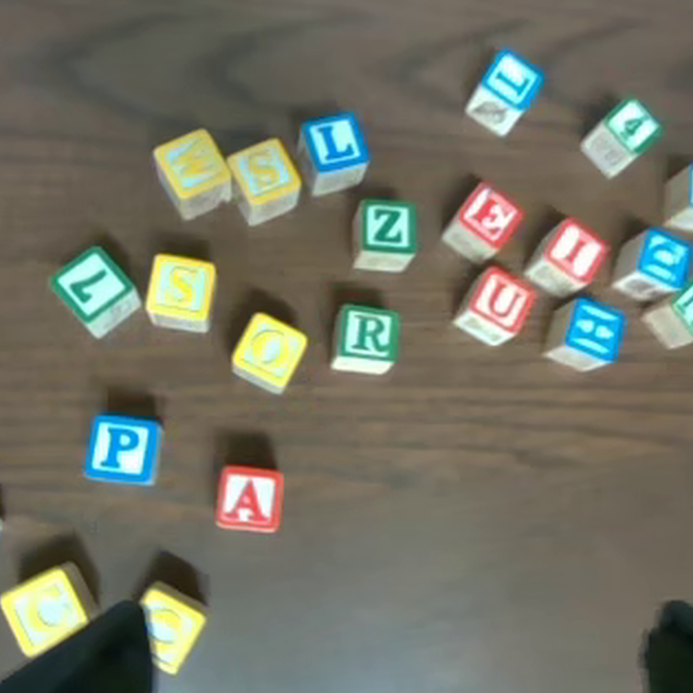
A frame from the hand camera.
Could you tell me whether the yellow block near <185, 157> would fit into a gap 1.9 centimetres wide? no
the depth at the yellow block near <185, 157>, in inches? From the viewpoint of this photo, the yellow block near <185, 157> is 14.5 inches away.
